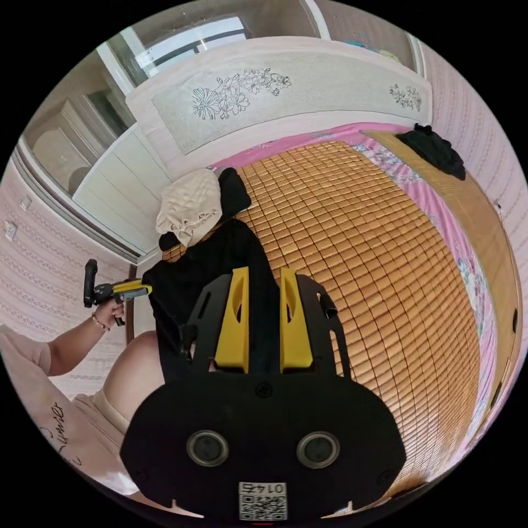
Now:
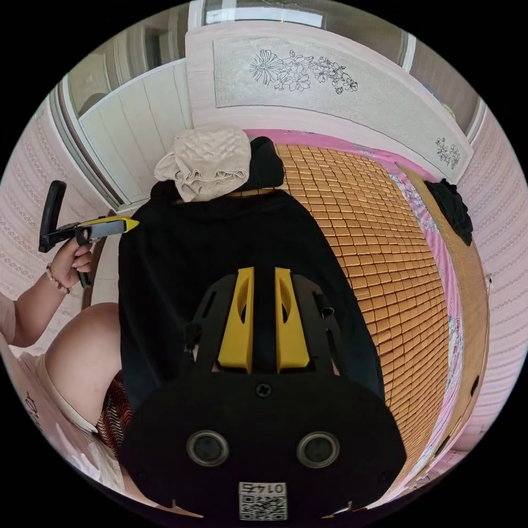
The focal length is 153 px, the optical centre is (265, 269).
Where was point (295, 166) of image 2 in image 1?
[260, 182]
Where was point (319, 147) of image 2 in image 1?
[280, 153]
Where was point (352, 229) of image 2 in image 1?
[320, 216]
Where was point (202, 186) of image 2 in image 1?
[192, 229]
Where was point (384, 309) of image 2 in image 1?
[367, 276]
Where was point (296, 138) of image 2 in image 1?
[258, 153]
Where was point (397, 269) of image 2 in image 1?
[375, 235]
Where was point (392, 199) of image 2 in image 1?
[360, 170]
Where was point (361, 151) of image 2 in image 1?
[320, 137]
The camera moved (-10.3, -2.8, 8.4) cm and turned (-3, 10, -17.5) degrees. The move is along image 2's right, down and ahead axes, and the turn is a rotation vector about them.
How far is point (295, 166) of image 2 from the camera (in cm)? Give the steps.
In image 1: (260, 182)
Lens distortion: too large to triangulate
Estimated depth ≈ 45.7 cm
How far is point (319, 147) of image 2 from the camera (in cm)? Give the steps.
In image 1: (280, 153)
Lens distortion: too large to triangulate
Estimated depth ≈ 52.9 cm
